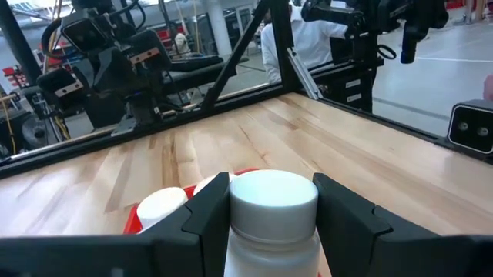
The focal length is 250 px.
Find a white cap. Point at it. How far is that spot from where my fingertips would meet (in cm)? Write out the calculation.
Where the fingertips would meet: pixel (271, 184), depth ≈ 11.0 cm
White cap: pixel (274, 195), depth ≈ 8.9 cm
Ahead = object depth - fingertip depth = 8.9 - 11.0 = -2.1 cm
Right of the fingertips ≈ -0.1 cm
Down from the fingertips ≈ 0.0 cm
Distance = sqrt(ahead^2 + right^2 + down^2) = sqrt((-2.1)^2 + (-0.1)^2 + 0.0^2) = 2.1 cm
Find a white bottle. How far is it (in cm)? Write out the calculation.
Pixel: (274, 241)
Edge pixels: (231, 223), (314, 223)
Apparent size = 314 - 231 = 83 px
Real size ≈ 3.0 cm
Distance = focal length * real size / apparent size = 250 * 3.0 / 83 = 9.0 cm
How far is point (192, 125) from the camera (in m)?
0.548
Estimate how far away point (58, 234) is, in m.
0.303
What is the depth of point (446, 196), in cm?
22.5
